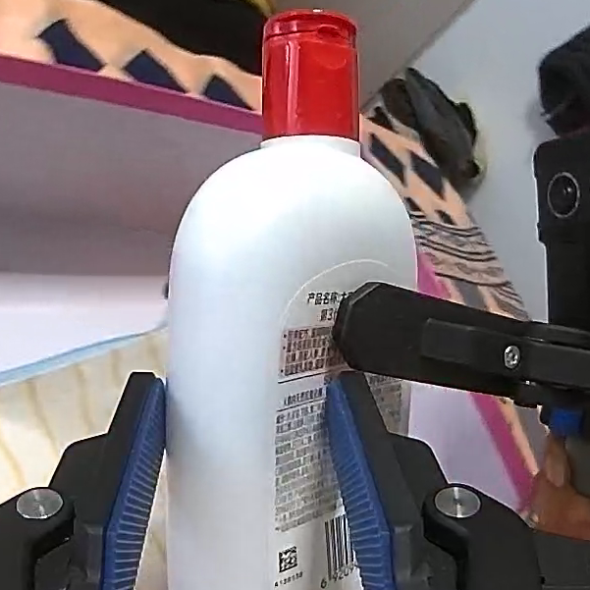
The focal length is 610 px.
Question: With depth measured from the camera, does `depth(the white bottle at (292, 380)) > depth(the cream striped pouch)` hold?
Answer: No

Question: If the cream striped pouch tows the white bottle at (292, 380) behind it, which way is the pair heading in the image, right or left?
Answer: Left

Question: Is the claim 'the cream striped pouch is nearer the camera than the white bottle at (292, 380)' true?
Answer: No

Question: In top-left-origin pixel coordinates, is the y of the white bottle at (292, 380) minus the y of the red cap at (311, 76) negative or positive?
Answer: Positive

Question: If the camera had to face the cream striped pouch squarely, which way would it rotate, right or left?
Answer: Left

